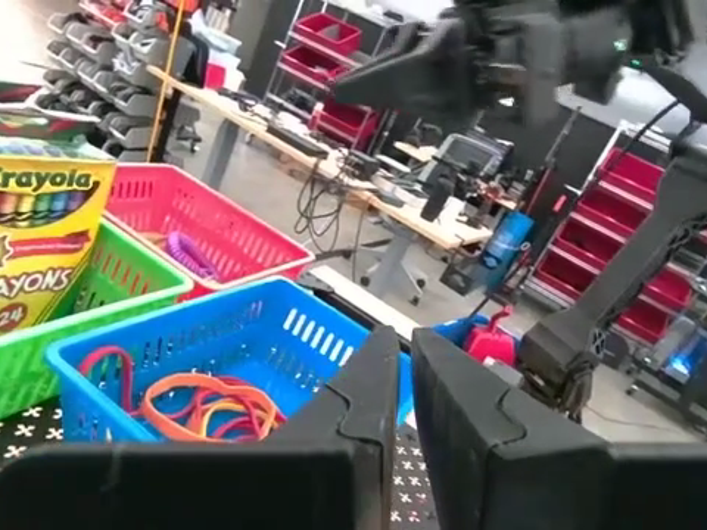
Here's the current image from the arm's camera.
Prompt: Which side edge, right or left, could the red basket at column 161, row 203 reach only after the longer sideways trip?
Response: right

Prompt: Would you need to add to the red basket at column 161, row 203's x-coordinate to reach the centre's x?
Response: yes

